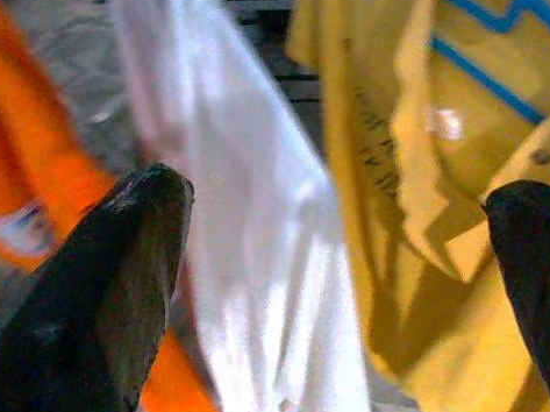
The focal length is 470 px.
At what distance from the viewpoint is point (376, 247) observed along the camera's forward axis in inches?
19.55

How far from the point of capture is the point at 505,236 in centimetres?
9.2

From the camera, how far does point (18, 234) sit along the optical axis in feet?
1.310

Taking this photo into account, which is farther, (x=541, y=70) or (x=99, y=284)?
(x=541, y=70)

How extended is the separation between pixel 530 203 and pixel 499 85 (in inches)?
10.15

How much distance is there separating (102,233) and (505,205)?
7.6cm

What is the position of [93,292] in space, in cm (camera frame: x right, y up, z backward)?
(-2.4, -1.1, -6.3)

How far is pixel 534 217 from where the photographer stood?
8.3 cm

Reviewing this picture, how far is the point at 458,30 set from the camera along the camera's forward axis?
11.97 inches

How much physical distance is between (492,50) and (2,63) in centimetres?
33.9

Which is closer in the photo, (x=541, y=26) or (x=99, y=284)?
(x=99, y=284)

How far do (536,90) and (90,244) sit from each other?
0.307m

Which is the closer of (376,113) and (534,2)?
(534,2)

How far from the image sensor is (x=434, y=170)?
1.154 feet

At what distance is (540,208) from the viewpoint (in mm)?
82

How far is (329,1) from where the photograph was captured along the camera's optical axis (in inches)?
16.05

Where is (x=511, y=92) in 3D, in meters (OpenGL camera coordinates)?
(0.160, 0.077, -0.302)

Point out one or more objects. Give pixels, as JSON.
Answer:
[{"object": "white shirt", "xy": [242, 222]}, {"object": "yellow shirt", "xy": [476, 175]}]
